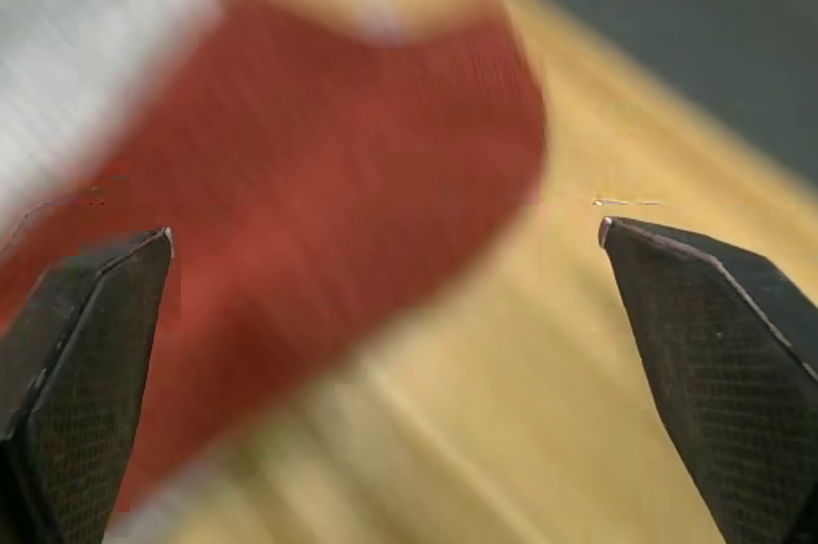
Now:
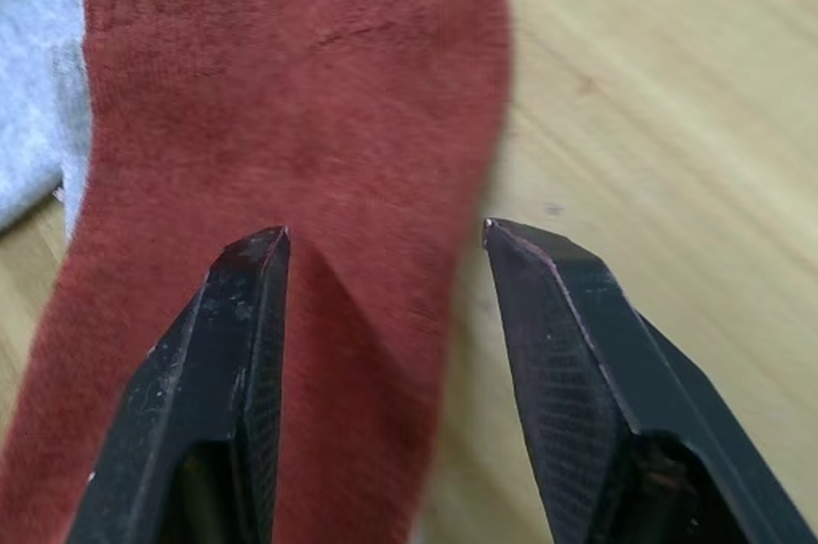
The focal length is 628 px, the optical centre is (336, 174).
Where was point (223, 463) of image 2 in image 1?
on the gripper
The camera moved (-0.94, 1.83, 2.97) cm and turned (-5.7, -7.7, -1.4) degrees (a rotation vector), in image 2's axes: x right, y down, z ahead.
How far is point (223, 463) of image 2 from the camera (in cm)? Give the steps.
Same point in image 1: it moves with the camera, so can't triangulate
Estimated depth ≈ 5.9 cm
